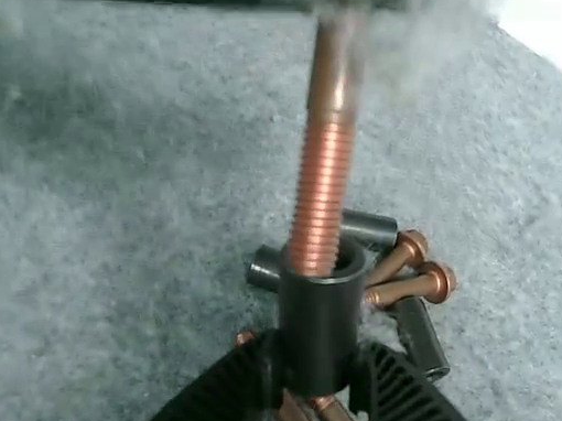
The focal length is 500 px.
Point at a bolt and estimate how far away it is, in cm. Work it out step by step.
Pixel: (325, 151)
Endpoints: (309, 276), (344, 14)
Apparent span = √((344 - 309)² + (276 - 14)²) = 264 px
Real span ≈ 5.1 cm
Distance from the camera = focal length × real span / apparent span = 500 × 5.1 / 264 = 9.7 cm
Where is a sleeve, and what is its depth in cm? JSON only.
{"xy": [314, 317], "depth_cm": 10.9}
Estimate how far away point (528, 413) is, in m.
0.21
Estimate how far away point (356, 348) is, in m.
0.12
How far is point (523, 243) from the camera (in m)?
0.27
